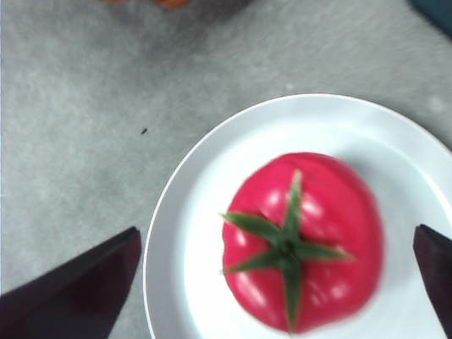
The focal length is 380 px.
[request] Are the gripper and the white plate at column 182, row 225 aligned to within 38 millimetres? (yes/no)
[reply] no
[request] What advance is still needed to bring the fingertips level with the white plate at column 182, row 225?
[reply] approx. 93 millimetres
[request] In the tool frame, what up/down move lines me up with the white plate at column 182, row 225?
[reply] down by 55 millimetres
